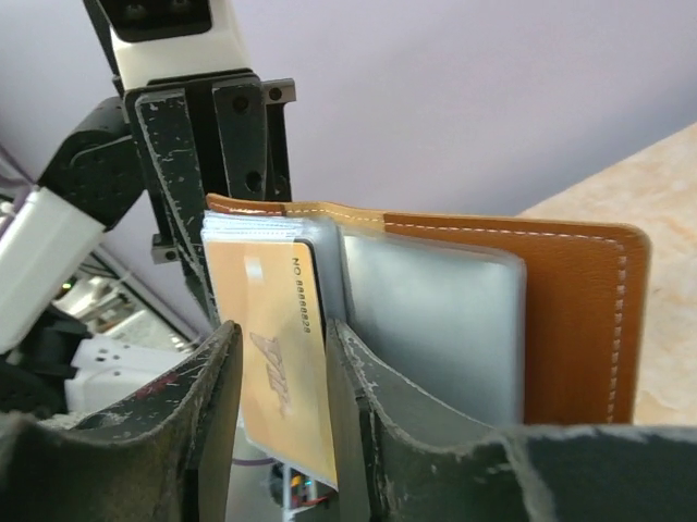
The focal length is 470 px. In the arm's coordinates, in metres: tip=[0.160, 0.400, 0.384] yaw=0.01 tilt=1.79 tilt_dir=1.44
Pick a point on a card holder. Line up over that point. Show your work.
Card holder: pixel (586, 258)
Going straight down, the gripper lands at: (298, 345)
Offset right in the picture ≈ 0.083 m
Offset up in the picture ≈ -0.019 m (as if seen from straight overhead; perspective puts the point's pixel above the landing spot)
Picture right, in the arm's axes = (cos(yaw), sin(yaw)) = (cos(0.01), sin(0.01)) = (1.000, 0.010)
Picture up, in the arm's axes = (-sin(yaw), cos(yaw)) = (-0.010, 1.000)
Move = offset right · picture right + offset up · picture up = 0.083 · (1.000, 0.010) + (-0.019) · (-0.010, 1.000) = (0.083, -0.018) m
Goal = tip + move = (0.160, 0.400) + (0.083, -0.018) = (0.243, 0.382) m
Length of the move = √(0.083² + (-0.018)²) = 0.085 m
Lined up to begin with (within 0.02 m)? 0.085 ≥ 0.02, so no
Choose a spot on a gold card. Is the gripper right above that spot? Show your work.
Gold card: pixel (263, 271)
Going straight down, the gripper lands at: (298, 345)
Offset right in the picture ≈ 0.000 m
Offset up in the picture ≈ 0.016 m
Picture right, in the arm's axes = (cos(yaw), sin(yaw)) = (cos(0.01), sin(0.01)) = (1.000, 0.010)
Picture up, in the arm's axes = (-sin(yaw), cos(yaw)) = (-0.010, 1.000)
Move = offset right · picture right + offset up · picture up = 0.000 · (1.000, 0.010) + 0.016 · (-0.010, 1.000) = (0.000, 0.016) m
Goal = tip + move = (0.160, 0.400) + (0.000, 0.016) = (0.160, 0.416) m
Length of the move = √(0.000² + 0.016²) = 0.016 m
Lined up (within 0.02 m)? 0.016 < 0.02, so yes
